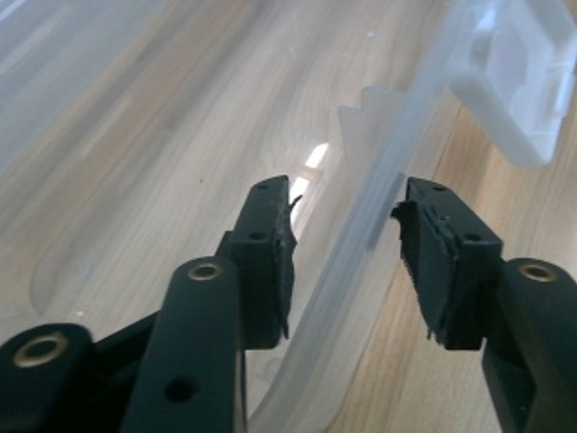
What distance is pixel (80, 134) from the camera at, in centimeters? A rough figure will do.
26
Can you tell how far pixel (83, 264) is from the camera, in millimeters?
211
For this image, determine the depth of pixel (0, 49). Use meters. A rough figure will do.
0.33
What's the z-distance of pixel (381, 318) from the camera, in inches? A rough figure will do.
6
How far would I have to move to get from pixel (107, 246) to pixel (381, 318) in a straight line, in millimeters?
146
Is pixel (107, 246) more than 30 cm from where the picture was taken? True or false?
false
